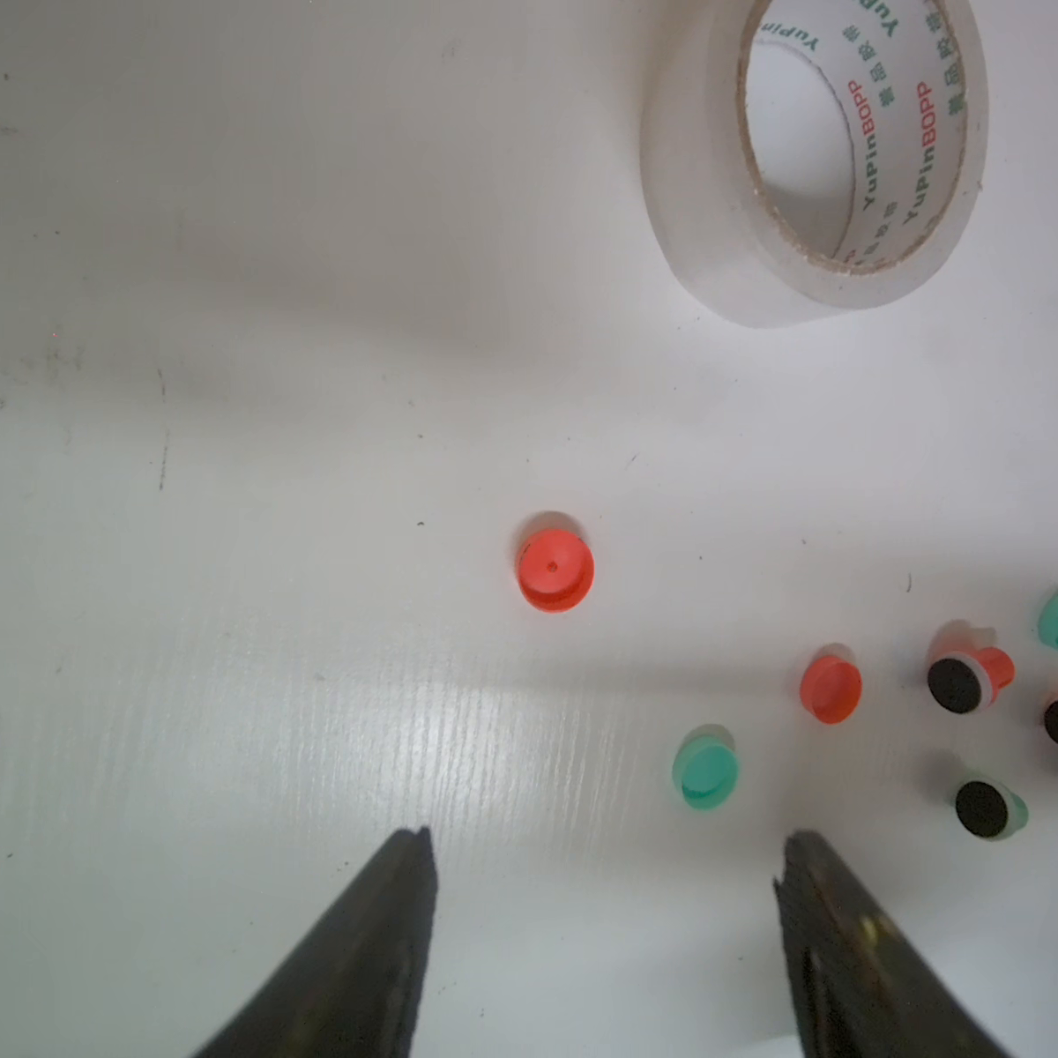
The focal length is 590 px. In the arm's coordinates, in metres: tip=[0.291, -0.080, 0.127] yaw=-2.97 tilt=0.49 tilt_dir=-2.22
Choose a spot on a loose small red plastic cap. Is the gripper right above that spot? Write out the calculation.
Loose small red plastic cap: pixel (555, 567)
Spot straight below the gripper: (485, 640)
Offset right in the picture ≈ 0.023 m
Offset up in the picture ≈ 0.022 m
Picture right, in the arm's axes = (cos(yaw), sin(yaw)) = (cos(-2.97), sin(-2.97)) = (-0.985, -0.171)
Picture up, in the arm's axes = (-sin(yaw), cos(yaw)) = (0.171, -0.985)
Move = offset right · picture right + offset up · picture up = 0.023 · (-0.985, -0.171) + 0.022 · (0.171, -0.985) = (-0.019, -0.026) m
New position = tip + move = (0.291, -0.080) + (-0.019, -0.026) = (0.272, -0.106) m
Distance to move = √((-0.019)² + (-0.026)²) = 0.032 m
Lined up (within 0.02 m)? 0.032 ≥ 0.02, so no
